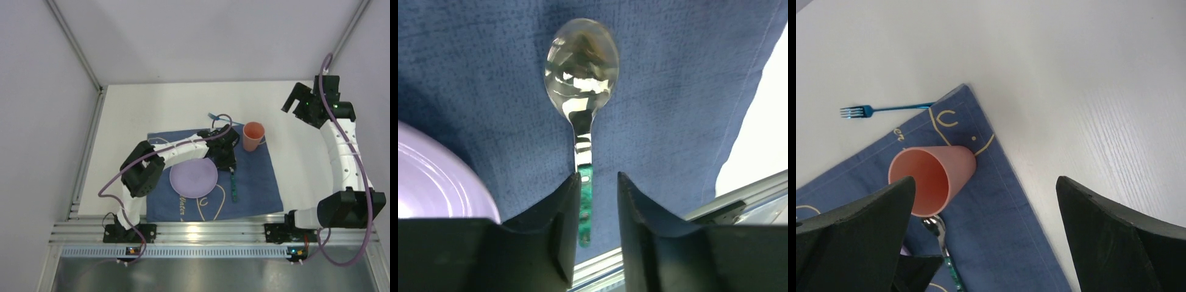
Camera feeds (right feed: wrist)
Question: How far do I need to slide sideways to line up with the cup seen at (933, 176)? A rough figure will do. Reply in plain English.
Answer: The lateral move that lines the hand up with the cup seen at (933, 176) is 9 centimetres to the left.

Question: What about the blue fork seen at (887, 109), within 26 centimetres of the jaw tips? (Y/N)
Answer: N.

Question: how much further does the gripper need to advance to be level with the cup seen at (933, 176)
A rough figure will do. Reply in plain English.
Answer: The along-axis distance from the fingertips to the cup seen at (933, 176) works out to 13 centimetres.

